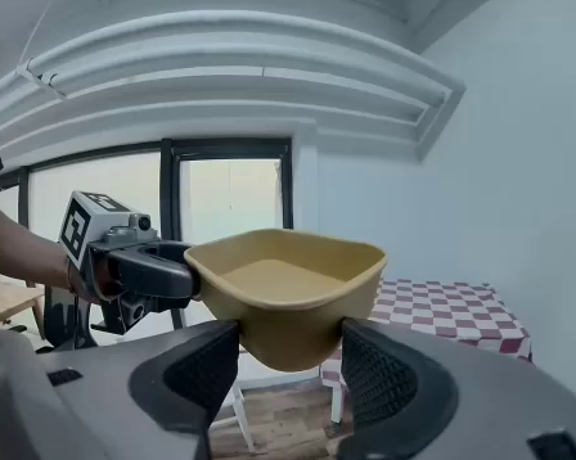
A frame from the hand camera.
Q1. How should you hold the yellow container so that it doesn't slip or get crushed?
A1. Firmly but gently, keeping it level

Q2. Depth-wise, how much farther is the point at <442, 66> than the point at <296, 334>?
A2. 63.6cm

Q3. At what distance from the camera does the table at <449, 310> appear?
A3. 69.0cm

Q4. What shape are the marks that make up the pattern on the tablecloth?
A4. Squares or rectangles

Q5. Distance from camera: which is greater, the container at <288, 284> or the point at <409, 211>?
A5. The point at <409, 211>

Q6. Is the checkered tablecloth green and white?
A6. No, it's red and white.

